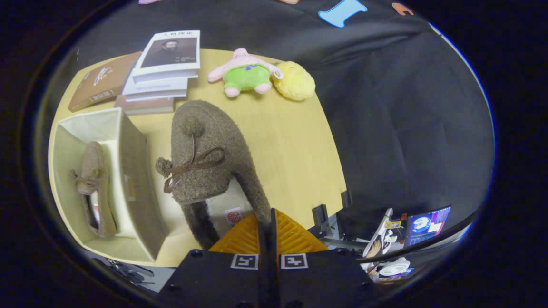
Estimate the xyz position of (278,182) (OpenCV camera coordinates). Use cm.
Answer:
(1.4, 9.4, 43.8)

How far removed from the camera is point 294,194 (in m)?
0.451

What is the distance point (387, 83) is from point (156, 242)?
1.270 m

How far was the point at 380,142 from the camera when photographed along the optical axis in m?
0.852

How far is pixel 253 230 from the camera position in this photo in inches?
4.05

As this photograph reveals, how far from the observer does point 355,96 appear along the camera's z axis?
901 millimetres

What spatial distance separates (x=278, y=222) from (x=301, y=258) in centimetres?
5.4

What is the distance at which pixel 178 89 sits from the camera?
0.930ft

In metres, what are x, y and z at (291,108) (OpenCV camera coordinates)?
(0.066, -0.198, 0.561)

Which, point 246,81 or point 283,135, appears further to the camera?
point 283,135

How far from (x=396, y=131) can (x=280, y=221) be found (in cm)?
101.3

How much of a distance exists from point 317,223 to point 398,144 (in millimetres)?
782

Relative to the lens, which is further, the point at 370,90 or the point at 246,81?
the point at 370,90

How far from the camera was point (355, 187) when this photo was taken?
3.535ft

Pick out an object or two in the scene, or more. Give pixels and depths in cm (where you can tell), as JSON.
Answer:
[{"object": "brown fuzzy shoe", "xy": [209, 157]}, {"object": "open beige storage box", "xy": [138, 176], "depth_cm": 20.1}, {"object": "yellow plush", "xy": [294, 81], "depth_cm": 48.5}, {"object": "wooden table", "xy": [294, 152], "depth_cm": 50.1}, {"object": "pink-and-green plush toy", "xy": [244, 73], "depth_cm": 36.9}, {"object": "matching brown shoe", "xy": [92, 185]}]

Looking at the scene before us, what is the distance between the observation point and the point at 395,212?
0.810 m

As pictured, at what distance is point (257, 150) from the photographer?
17.15 inches

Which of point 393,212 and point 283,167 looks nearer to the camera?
point 283,167
